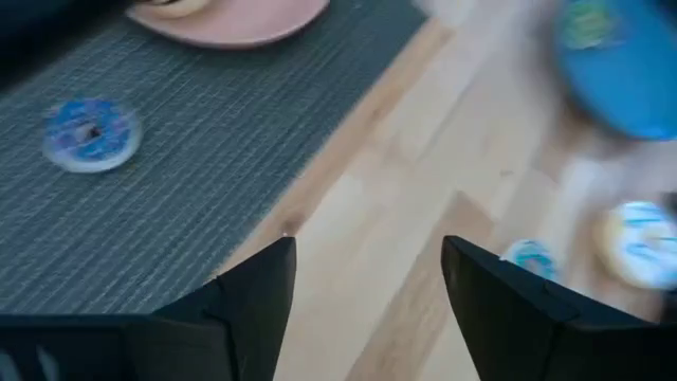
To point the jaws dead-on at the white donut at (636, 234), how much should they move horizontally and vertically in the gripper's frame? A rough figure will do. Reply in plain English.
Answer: The in-plane displacement from the gripper axis to the white donut at (636, 234) amounts to 25 centimeters to the right and 8 centimeters down.
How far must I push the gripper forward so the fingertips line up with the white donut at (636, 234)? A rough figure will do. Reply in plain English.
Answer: The forward offset of the white donut at (636, 234) from the gripper's fingertips along the approach axis is 18 centimeters.
